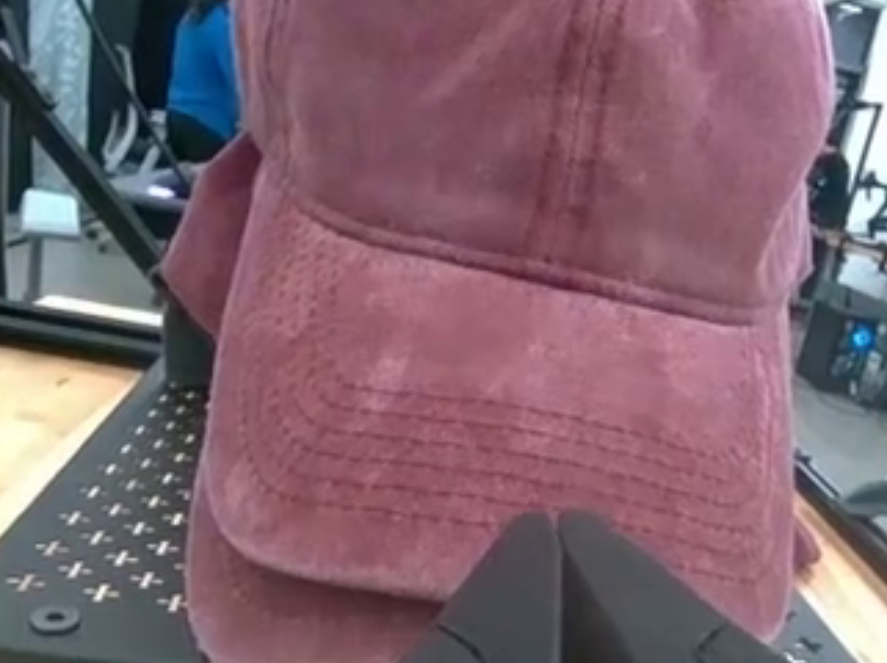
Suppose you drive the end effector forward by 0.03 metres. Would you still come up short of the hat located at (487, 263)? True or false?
true
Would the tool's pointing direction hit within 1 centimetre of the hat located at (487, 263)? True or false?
false
